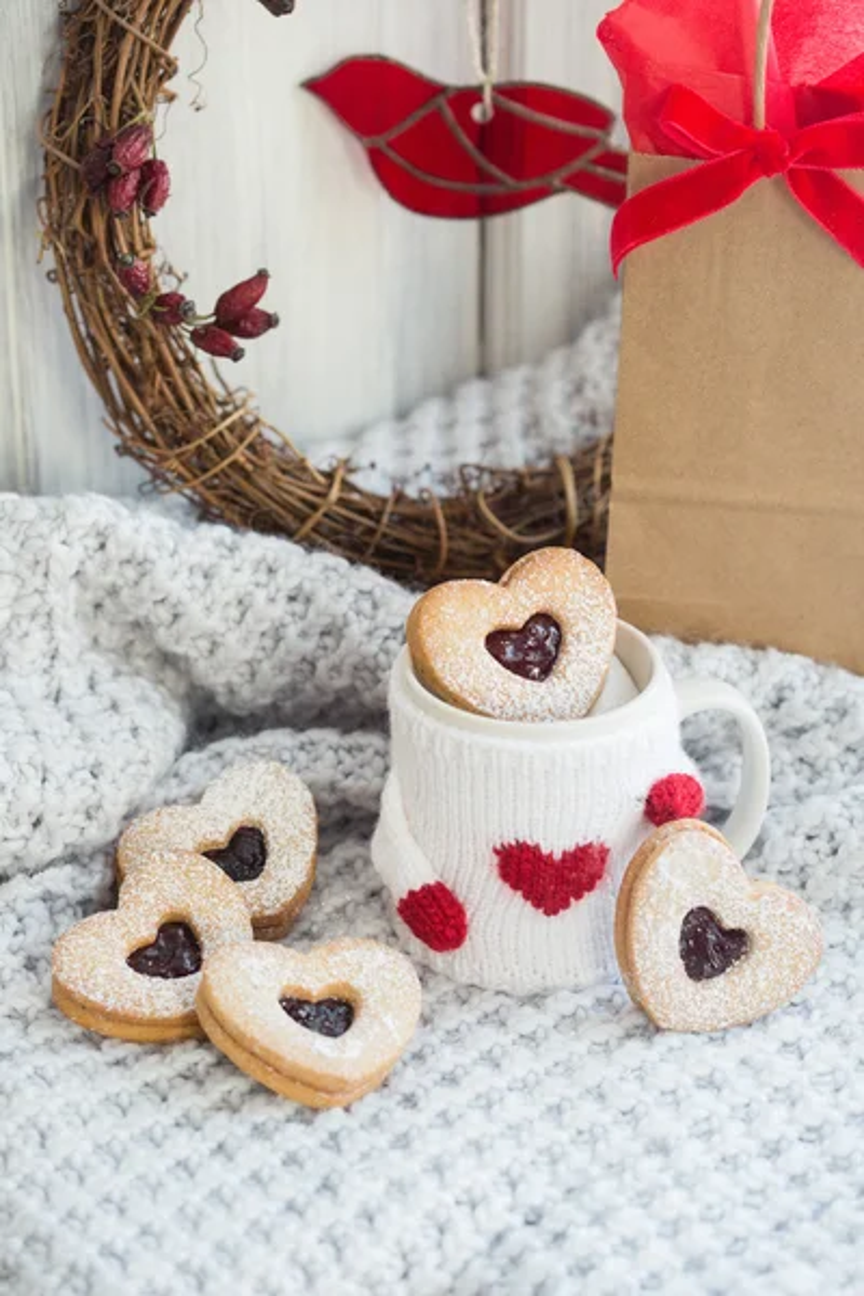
In this image, is the white ceramic mug narrower than 30 centimetres? Answer yes or no. yes
The red knitted heart — how long is it? A rough figure will do. Say it as you would aloud. three centimetres
How long is the heart-shaped cookie at column 312, row 1016 in actual size? A rough figure will do. Say it as you would aloud. six centimetres
